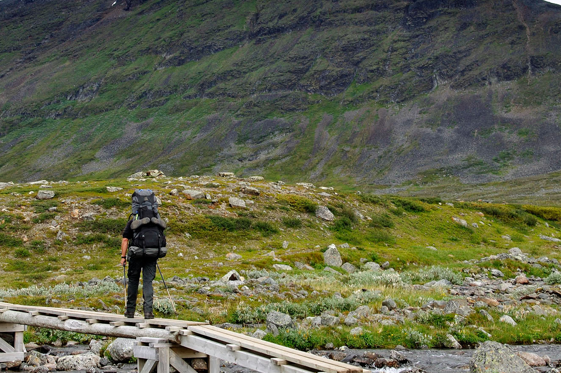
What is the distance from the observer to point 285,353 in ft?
31.5

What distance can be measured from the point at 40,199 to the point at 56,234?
687 centimetres

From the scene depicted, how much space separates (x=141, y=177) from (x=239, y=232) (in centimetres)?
2250

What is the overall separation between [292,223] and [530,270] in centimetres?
1653

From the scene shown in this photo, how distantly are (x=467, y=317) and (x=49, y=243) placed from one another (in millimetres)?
25524

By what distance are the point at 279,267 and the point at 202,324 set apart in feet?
58.5

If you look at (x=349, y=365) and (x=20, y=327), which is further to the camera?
(x=20, y=327)

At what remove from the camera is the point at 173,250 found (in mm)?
34456

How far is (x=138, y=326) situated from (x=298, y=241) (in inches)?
1089

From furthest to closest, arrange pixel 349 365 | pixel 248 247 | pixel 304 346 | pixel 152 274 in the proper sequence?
1. pixel 248 247
2. pixel 304 346
3. pixel 152 274
4. pixel 349 365

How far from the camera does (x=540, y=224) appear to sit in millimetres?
53881

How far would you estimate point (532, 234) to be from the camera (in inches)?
1994

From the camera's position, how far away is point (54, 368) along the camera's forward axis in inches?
559

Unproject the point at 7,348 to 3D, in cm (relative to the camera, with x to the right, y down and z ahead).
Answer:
(-750, 445, 1506)

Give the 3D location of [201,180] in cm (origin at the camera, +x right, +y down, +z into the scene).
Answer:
(-727, -51, 5089)

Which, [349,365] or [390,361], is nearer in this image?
[349,365]

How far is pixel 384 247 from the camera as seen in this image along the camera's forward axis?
40.3m

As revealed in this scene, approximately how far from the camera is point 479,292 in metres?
25.0

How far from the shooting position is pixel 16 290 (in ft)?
75.3

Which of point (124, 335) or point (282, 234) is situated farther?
point (282, 234)

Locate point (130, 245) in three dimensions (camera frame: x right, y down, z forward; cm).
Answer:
(-357, 141, 1308)

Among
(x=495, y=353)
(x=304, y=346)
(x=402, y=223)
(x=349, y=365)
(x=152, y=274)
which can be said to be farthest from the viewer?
(x=402, y=223)

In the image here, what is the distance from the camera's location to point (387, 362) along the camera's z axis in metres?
15.0
